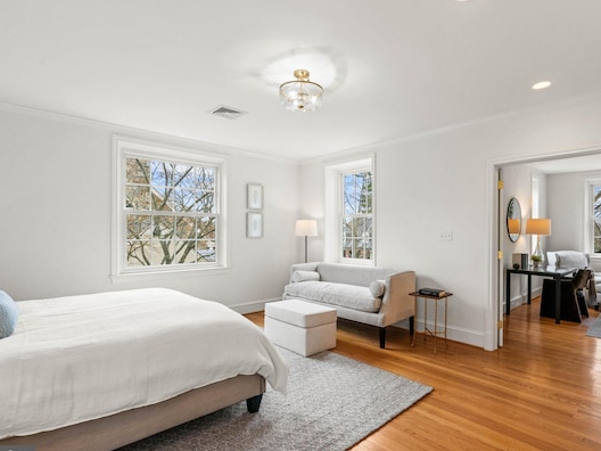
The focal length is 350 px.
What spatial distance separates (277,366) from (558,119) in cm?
328

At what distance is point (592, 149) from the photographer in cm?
291

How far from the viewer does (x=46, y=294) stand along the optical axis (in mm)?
3759

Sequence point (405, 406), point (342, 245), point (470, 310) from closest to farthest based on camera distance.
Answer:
point (405, 406) → point (470, 310) → point (342, 245)

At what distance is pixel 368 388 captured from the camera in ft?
8.96

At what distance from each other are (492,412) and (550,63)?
8.24 ft

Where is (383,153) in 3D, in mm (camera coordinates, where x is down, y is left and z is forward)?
(-977, -1127, 4679)

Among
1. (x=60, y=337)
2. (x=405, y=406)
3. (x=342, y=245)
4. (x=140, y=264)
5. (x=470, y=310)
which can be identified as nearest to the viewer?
(x=60, y=337)

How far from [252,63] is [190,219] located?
113 inches

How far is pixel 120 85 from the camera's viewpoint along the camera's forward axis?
3051mm

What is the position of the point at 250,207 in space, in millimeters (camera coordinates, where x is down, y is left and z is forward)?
(-266, 742, 5382)

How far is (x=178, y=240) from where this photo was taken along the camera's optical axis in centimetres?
488

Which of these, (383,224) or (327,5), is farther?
(383,224)

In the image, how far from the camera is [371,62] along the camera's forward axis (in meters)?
2.49

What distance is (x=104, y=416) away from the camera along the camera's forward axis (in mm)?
1811

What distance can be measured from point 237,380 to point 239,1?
2253 mm

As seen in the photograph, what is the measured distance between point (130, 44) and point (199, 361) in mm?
2083

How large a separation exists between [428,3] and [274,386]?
2.50 meters

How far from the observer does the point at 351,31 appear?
2.12 metres

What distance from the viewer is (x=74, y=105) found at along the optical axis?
11.6 feet

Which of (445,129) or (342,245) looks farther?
(342,245)

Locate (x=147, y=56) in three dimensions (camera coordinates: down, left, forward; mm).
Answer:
(-1184, 1066, 2529)

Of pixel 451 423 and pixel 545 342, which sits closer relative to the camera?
pixel 451 423
